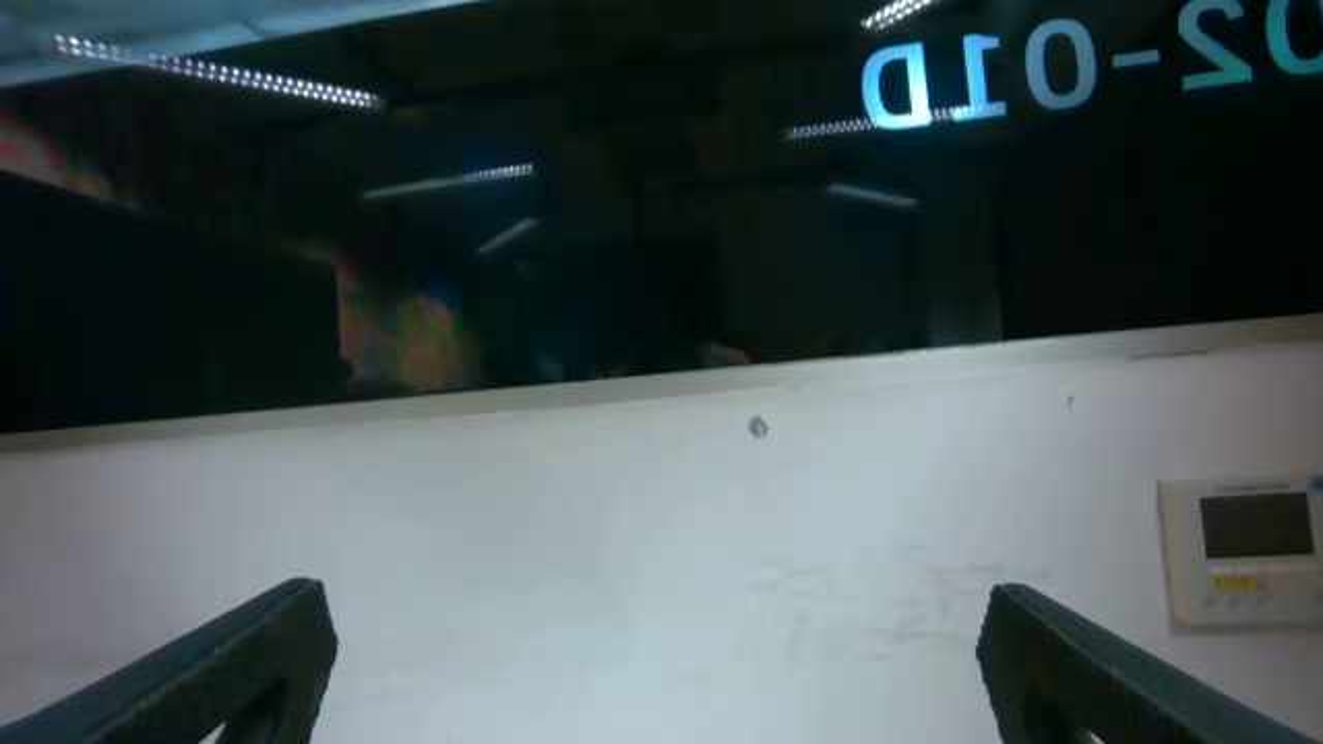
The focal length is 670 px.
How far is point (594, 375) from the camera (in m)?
0.698
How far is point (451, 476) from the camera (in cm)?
69.7
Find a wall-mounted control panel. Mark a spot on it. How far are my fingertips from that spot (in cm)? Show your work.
Where the fingertips would meet: pixel (654, 616), depth ≈ 9.5 cm
Wall-mounted control panel: pixel (1247, 546), depth ≈ 56.9 cm
Forward = object depth − fingertip depth = 56.9 − 9.5 = 47.4 cm
Right of the fingertips ≈ 50.7 cm
Down from the fingertips ≈ 11.7 cm
Total distance = √(forward² + right² + down²) = √(47.4² + 50.7² + 11.7²) = 70.4 cm
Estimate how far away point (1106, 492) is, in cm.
59.5
